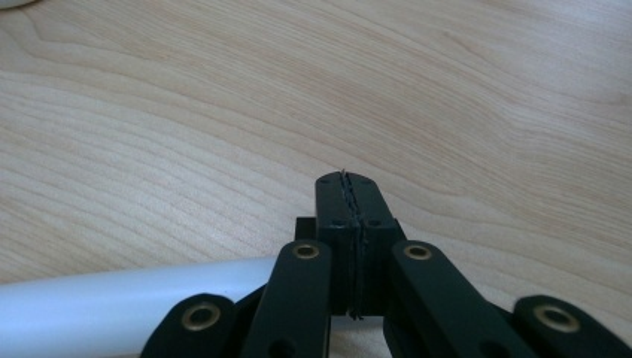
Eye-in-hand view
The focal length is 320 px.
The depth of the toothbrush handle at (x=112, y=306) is 0.098 metres.
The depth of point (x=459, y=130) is 0.152 metres.
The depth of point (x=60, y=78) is 0.157 metres.
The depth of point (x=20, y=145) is 0.139 metres.
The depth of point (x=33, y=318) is 0.097 metres.
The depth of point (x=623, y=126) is 0.158 metres.
